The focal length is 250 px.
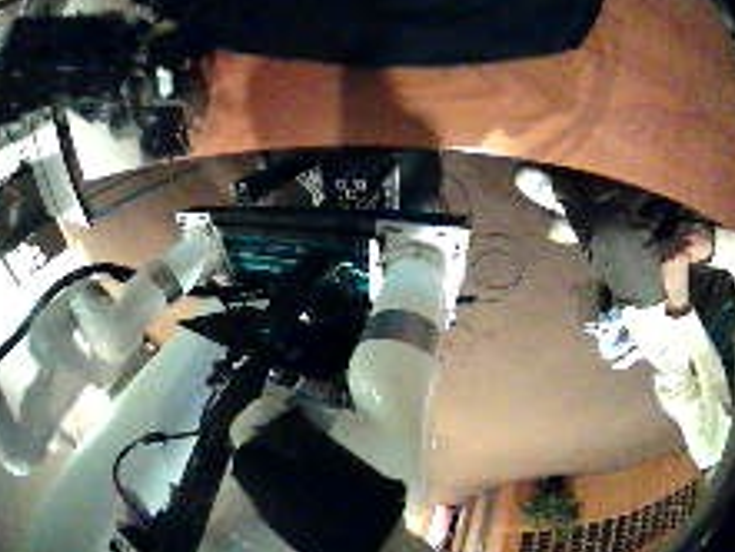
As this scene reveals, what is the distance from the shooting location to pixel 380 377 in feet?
0.692

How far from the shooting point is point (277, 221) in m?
0.412

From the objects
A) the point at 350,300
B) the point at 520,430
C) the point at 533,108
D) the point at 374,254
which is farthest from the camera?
the point at 520,430

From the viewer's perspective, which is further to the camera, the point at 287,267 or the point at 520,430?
the point at 520,430

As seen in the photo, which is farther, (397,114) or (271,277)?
(271,277)

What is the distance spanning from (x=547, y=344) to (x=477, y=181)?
3.473 ft

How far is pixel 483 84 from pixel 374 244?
0.822 feet

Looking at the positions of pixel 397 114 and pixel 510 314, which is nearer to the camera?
pixel 397 114

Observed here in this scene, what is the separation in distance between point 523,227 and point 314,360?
101.3 cm

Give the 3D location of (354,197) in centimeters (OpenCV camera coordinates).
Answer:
(-2.1, -12.8, 39.9)

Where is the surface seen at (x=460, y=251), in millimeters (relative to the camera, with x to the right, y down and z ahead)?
(129, -33, 338)

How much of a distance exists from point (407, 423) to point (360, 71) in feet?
1.036

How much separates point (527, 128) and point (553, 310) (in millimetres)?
1318

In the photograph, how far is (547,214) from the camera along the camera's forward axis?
90.8 cm

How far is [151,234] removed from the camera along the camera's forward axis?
1.857 metres

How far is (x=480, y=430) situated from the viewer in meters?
2.103

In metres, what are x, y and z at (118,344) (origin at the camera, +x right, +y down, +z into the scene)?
(-0.401, 0.123, 0.284)

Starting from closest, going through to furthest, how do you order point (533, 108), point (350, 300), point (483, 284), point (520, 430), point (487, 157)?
point (533, 108) < point (350, 300) < point (487, 157) < point (483, 284) < point (520, 430)

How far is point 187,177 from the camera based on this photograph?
1.298 meters

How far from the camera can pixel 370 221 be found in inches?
14.10

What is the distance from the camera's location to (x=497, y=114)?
0.191 metres

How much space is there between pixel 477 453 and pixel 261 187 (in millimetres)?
3380

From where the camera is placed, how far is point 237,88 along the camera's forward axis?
9.12 inches
